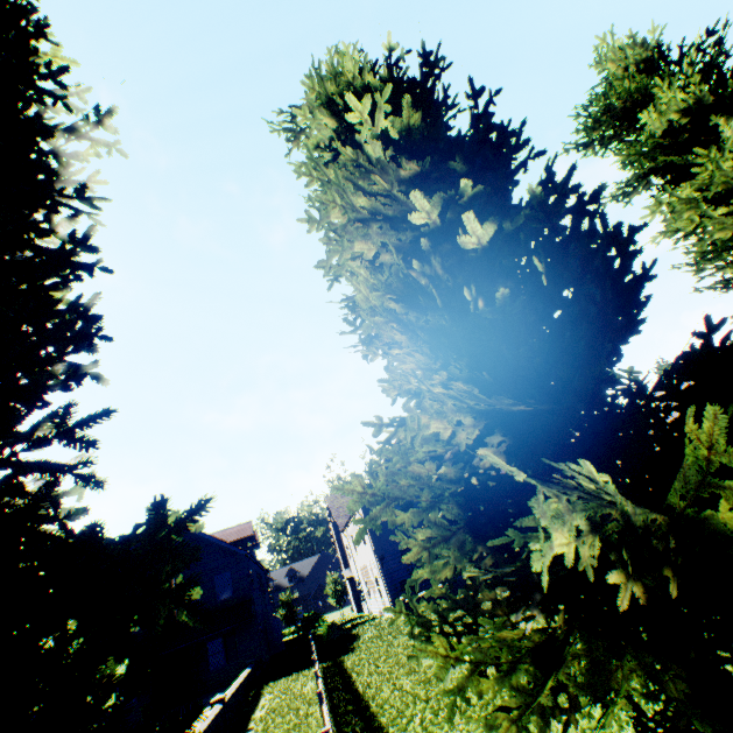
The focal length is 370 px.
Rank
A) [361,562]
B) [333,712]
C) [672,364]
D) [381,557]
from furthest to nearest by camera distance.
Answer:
1. [361,562]
2. [381,557]
3. [333,712]
4. [672,364]

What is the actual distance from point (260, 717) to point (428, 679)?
6.67 metres

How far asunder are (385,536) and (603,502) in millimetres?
24632

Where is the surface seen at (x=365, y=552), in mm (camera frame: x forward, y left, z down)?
(27843, 46, 13948)

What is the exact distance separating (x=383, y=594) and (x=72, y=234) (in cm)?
2703

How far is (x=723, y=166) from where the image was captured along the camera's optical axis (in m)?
8.32

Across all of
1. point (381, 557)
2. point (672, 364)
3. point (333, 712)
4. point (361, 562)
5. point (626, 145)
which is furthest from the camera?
point (361, 562)

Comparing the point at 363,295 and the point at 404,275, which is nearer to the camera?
the point at 363,295

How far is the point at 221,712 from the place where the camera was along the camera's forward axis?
11.6 metres

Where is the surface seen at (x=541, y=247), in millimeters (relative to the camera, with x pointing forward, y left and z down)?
(3703, -1739, -1179)

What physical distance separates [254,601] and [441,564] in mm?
25788

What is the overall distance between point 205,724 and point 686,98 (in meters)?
20.3

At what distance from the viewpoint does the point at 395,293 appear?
16.7 feet

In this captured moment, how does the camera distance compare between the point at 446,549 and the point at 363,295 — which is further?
the point at 446,549

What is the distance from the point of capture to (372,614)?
29.5 meters

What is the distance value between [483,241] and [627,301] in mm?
1687

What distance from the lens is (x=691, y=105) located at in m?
9.37

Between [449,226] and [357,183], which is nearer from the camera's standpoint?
[449,226]

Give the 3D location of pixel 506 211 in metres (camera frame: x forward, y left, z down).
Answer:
(4.44, -1.67, -1.84)

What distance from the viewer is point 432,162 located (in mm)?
5079

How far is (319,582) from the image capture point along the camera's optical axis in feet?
253

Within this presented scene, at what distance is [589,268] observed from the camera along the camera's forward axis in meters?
3.82

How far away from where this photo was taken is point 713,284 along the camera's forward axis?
10277 mm
